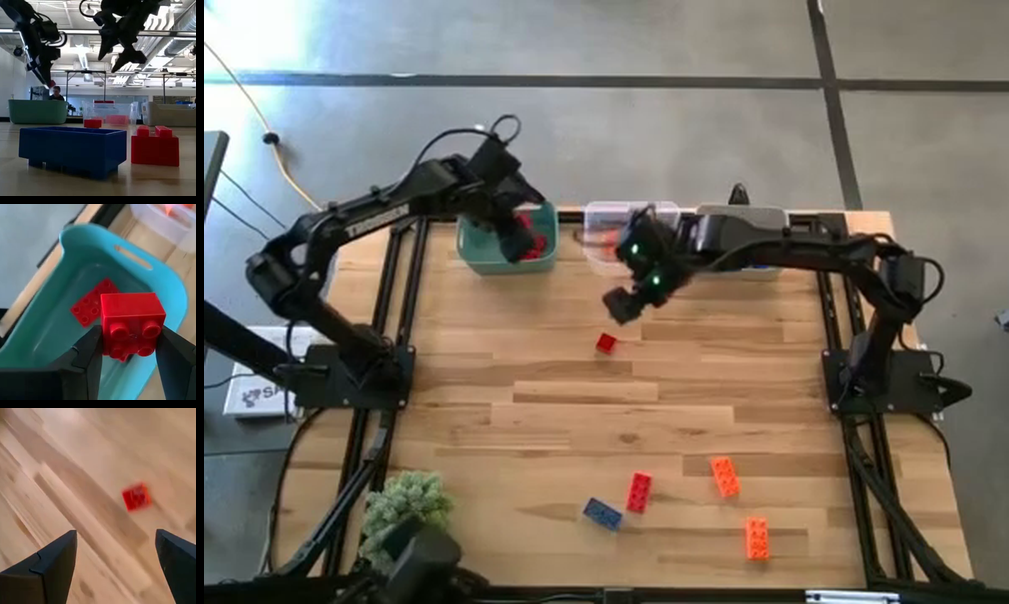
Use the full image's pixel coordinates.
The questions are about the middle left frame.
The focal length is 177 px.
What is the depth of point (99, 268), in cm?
24.5
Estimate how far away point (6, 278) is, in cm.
112.7
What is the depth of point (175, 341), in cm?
8.1
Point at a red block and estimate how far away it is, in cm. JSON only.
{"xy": [131, 324], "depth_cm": 8.8}
